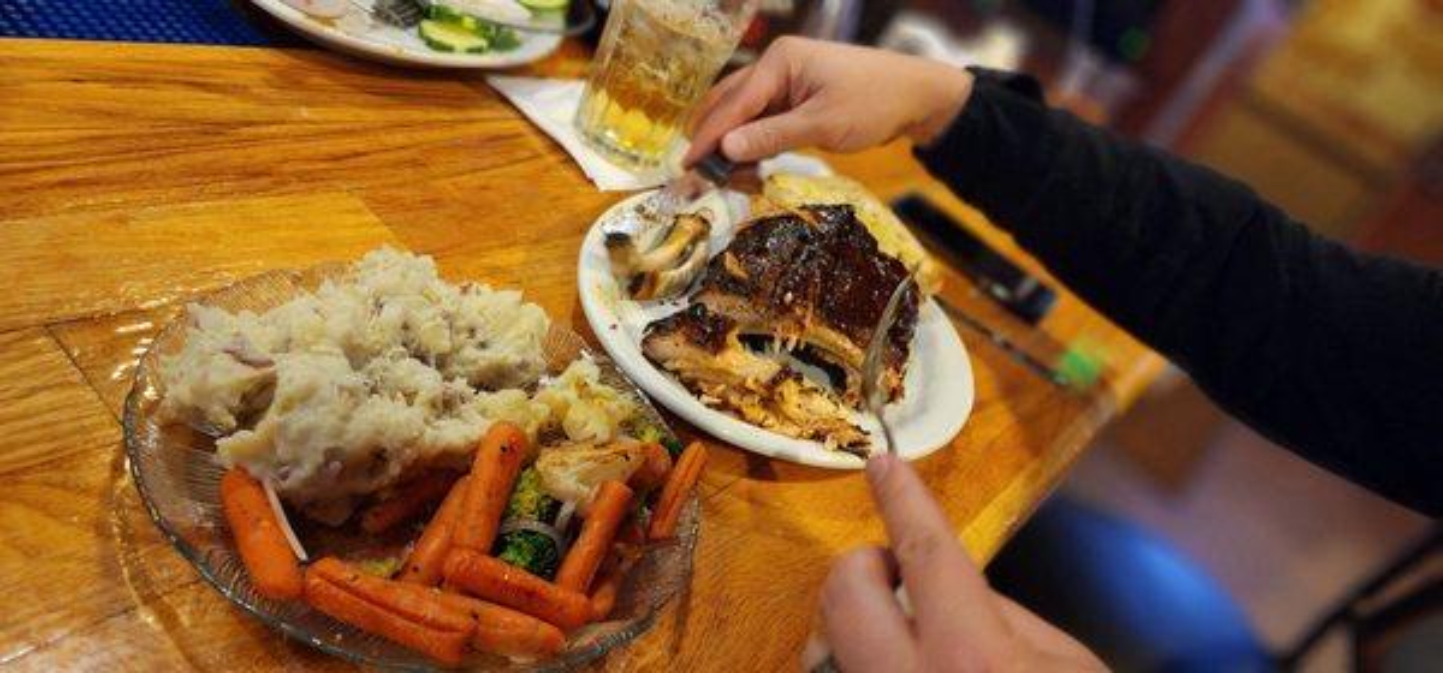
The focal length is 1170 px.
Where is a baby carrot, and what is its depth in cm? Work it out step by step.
Location: (383, 621)
Endpoints: (306, 590), (462, 652)
Apparent size = sqrt((462 - 306)^2 + (652 - 590)^2) = 168 px
Physical size ≈ 5.4 cm
Depth = focal length * physical size / apparent size = 1170 * 5.4 / 168 = 37.6 cm
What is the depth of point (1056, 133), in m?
0.757
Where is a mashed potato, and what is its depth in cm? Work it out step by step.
Location: (373, 383)
Endpoints: (167, 392), (633, 402)
Apparent size = sqrt((633 - 167)^2 + (402 - 392)^2) = 466 px
Physical size ≈ 16.9 cm
Depth = focal length * physical size / apparent size = 1170 * 16.9 / 466 = 42.4 cm
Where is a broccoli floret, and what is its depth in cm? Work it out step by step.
Location: (530, 542)
Endpoints: (527, 467), (532, 573)
Apparent size = sqrt((532 - 527)^2 + (573 - 467)^2) = 106 px
Physical size ≈ 3.8 cm
Depth = focal length * physical size / apparent size = 1170 * 3.8 / 106 = 41.9 cm
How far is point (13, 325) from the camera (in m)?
0.437
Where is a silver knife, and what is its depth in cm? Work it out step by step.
Location: (701, 183)
Endpoints: (645, 205), (753, 164)
Apparent size = sqrt((753 - 645)^2 + (205 - 164)^2) = 116 px
Physical size ≈ 7.0 cm
Depth = focal length * physical size / apparent size = 1170 * 7.0 / 116 = 70.6 cm
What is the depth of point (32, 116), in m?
0.526
